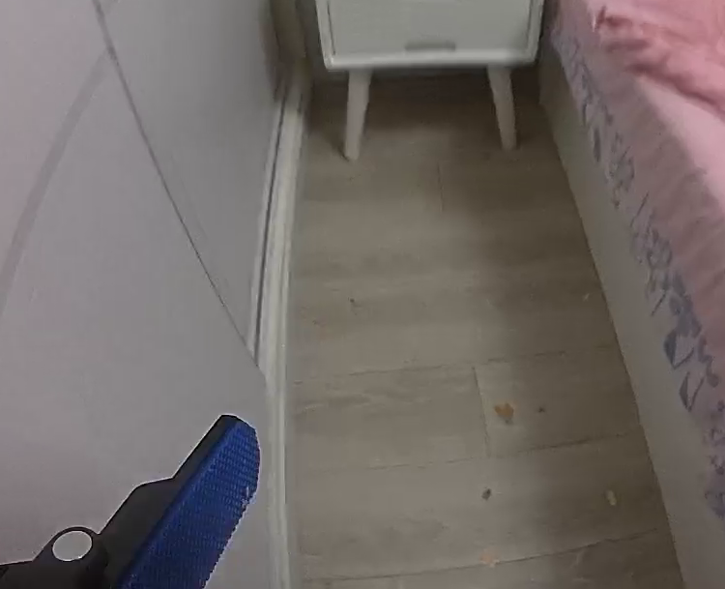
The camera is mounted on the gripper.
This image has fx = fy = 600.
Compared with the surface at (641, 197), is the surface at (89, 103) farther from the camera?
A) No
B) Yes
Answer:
A) No
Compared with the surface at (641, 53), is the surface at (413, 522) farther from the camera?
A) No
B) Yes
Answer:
B) Yes
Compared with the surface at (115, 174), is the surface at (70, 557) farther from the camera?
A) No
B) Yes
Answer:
A) No
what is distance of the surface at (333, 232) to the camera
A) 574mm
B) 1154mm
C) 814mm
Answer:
B) 1154mm
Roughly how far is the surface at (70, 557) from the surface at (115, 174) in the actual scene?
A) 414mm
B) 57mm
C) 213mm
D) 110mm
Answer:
A) 414mm
